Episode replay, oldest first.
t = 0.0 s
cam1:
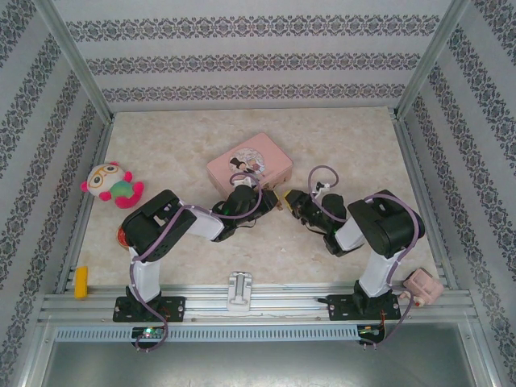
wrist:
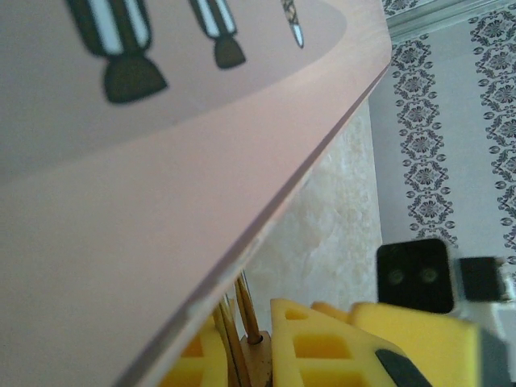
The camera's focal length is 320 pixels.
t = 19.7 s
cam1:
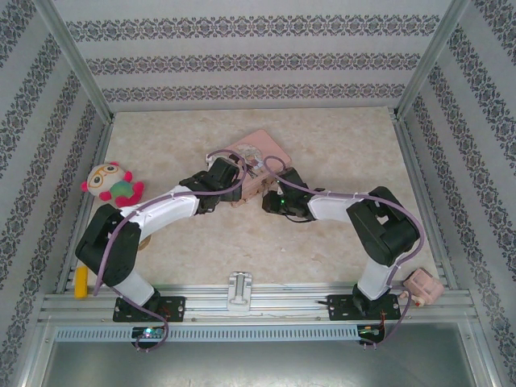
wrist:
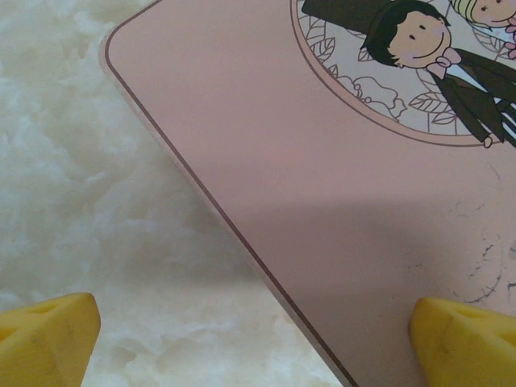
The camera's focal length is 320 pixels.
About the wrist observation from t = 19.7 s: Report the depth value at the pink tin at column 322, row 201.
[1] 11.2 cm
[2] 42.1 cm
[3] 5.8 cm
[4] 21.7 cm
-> [1] 11.2 cm
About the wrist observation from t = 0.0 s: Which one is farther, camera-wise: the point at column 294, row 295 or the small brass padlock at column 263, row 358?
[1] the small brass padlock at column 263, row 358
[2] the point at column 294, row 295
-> [2] the point at column 294, row 295
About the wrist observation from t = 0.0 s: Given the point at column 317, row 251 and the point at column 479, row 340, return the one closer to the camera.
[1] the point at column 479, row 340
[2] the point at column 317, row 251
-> [1] the point at column 479, row 340
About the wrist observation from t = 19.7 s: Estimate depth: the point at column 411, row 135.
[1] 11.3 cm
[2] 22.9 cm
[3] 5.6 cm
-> [1] 11.3 cm
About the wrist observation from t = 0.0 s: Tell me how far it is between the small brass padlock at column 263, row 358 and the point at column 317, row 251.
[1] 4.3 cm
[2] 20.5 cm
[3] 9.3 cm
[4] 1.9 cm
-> [2] 20.5 cm
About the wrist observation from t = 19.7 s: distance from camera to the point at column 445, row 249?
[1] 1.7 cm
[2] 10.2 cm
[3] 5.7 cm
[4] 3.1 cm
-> [2] 10.2 cm
